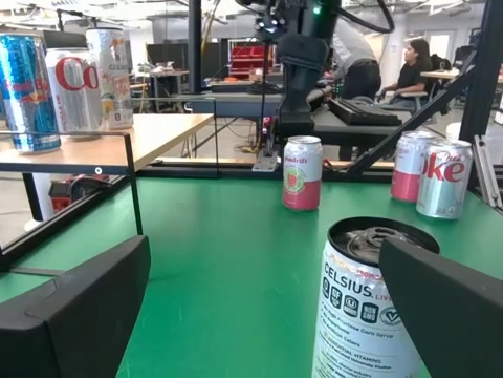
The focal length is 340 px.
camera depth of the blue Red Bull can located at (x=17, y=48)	36 cm
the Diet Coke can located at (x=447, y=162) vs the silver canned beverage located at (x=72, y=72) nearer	the silver canned beverage
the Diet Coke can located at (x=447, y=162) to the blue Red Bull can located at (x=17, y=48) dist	59 cm
